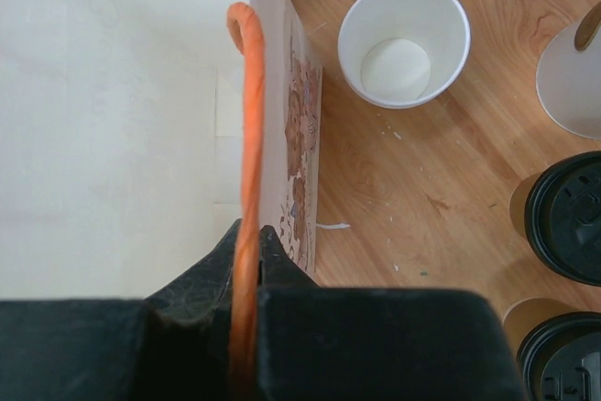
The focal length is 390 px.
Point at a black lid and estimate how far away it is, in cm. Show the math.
Pixel: (593, 207)
Opposite edges: (593, 152), (593, 284)
Span in the image = 284 − 152 = 132 px
True span ≈ 8.6 cm
Depth = focal length × true span / span in the image = 390 × 8.6 / 132 = 25.4 cm
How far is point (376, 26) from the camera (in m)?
0.317
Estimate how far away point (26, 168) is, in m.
0.188
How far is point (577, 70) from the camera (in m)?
0.276
